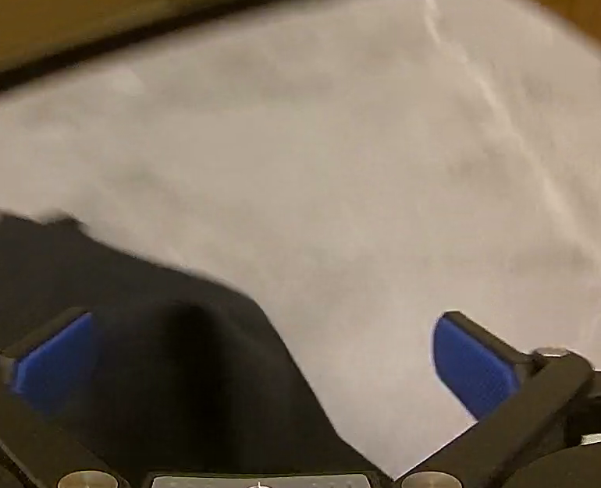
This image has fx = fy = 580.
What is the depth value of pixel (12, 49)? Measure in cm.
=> 120.1
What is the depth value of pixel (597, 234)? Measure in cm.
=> 29.3
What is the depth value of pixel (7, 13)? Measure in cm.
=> 113.5
